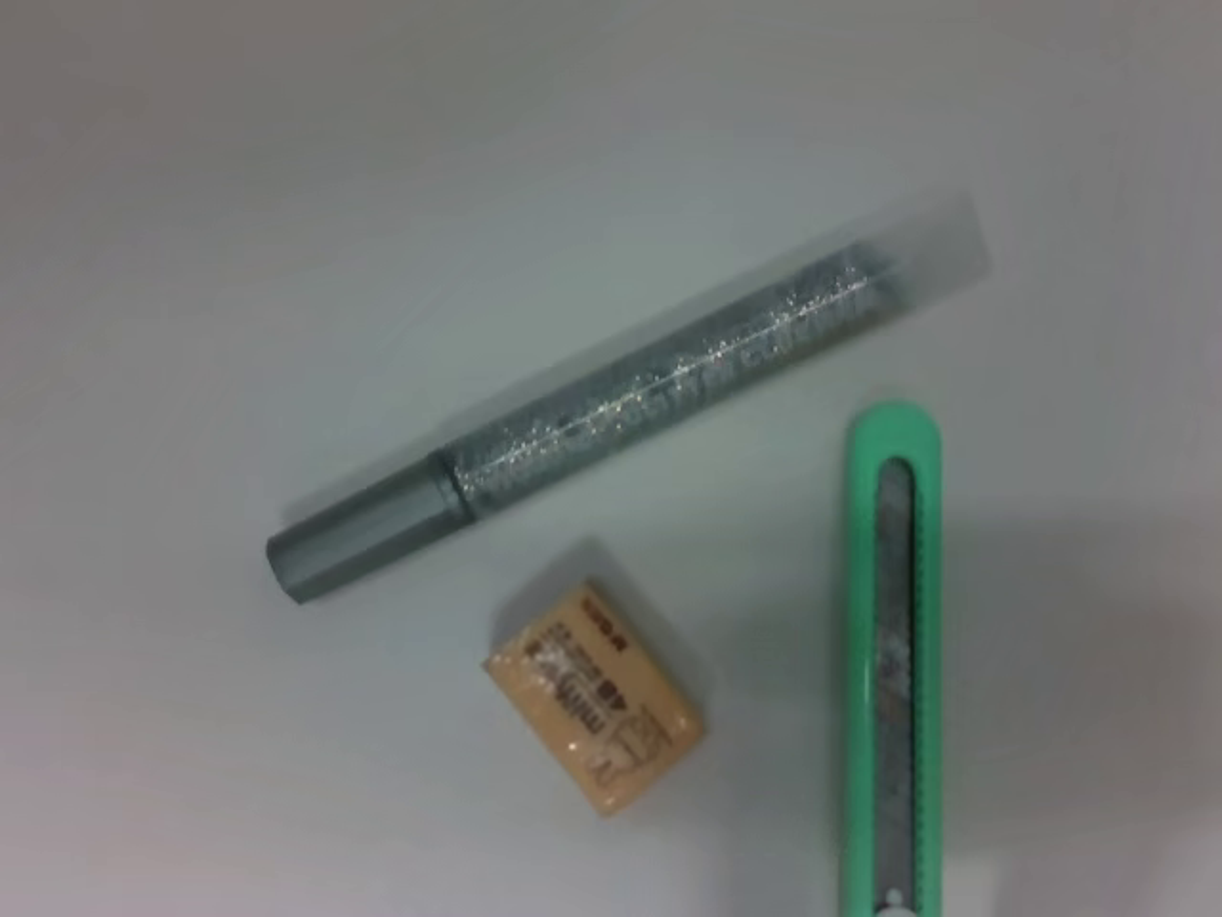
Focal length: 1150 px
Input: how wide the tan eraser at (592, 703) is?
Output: Around 22 mm
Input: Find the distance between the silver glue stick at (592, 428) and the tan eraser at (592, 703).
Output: Around 44 mm
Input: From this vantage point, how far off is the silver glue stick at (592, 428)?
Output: Around 190 mm
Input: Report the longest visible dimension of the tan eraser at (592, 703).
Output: Around 32 mm
